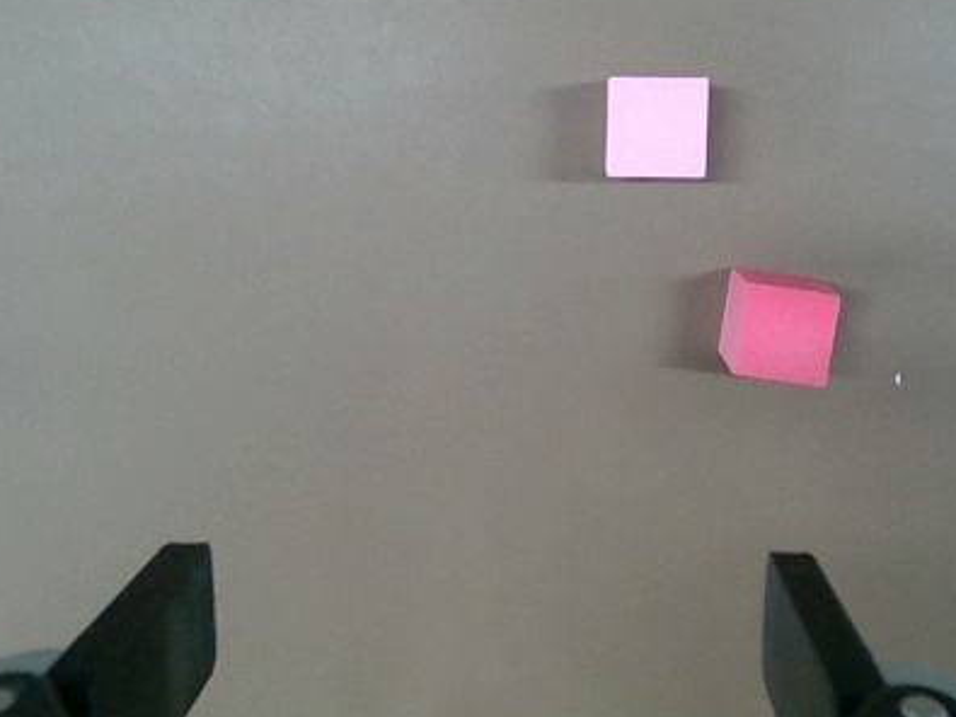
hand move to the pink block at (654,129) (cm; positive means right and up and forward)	+7.3, +9.6, +41.5
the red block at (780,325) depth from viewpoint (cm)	58.2
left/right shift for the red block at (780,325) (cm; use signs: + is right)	+15.3
